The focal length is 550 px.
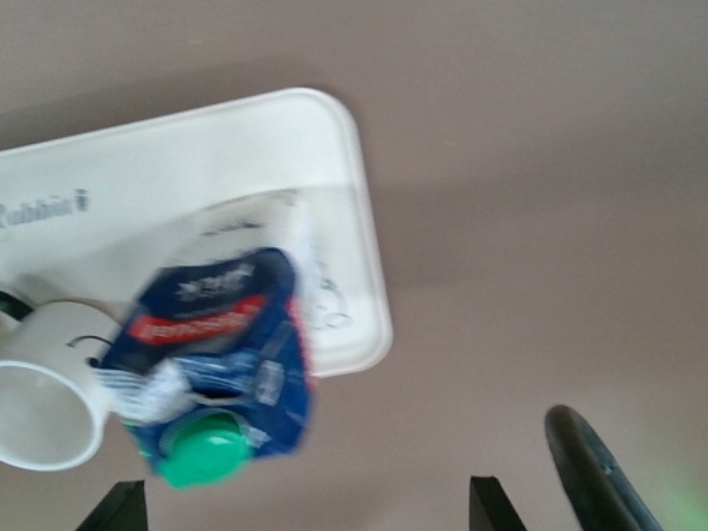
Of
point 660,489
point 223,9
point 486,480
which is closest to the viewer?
point 486,480

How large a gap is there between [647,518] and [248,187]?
0.317m

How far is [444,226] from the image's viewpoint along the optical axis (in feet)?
1.309

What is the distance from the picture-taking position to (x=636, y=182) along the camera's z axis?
1.278 ft

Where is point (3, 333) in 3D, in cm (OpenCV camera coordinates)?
(-27.0, 5.3, 41.0)

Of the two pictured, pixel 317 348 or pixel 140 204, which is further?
pixel 317 348

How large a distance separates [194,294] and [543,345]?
0.308 metres

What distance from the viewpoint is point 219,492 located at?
51.3 cm

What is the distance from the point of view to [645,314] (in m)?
0.440

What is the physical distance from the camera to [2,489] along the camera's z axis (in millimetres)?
500

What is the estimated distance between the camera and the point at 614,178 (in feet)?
1.273

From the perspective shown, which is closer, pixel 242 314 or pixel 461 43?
pixel 242 314

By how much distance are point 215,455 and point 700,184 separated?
1.238ft

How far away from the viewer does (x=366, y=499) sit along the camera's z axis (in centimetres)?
52.4

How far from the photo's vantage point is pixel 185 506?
520 millimetres

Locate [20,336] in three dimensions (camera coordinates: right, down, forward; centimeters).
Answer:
(-22.5, 4.8, 36.0)

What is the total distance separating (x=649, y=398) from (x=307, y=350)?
0.364 metres

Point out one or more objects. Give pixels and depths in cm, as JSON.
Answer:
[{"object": "milk", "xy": [222, 358], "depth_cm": 19.9}]
